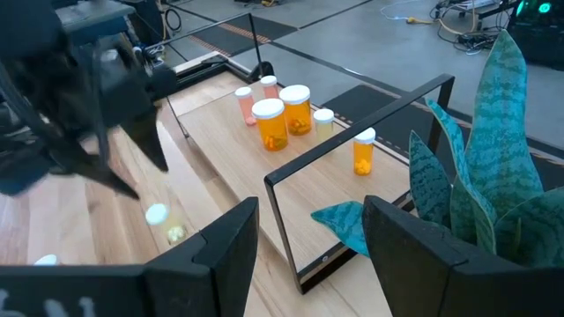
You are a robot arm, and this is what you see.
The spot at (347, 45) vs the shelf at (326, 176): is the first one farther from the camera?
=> Yes
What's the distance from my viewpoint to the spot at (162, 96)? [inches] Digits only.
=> 11.9
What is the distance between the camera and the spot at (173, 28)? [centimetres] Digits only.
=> 362.6
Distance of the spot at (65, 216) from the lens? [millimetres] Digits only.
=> 461
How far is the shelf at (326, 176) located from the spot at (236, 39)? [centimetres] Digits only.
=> 352.2
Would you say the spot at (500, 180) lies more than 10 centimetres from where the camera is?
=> Yes
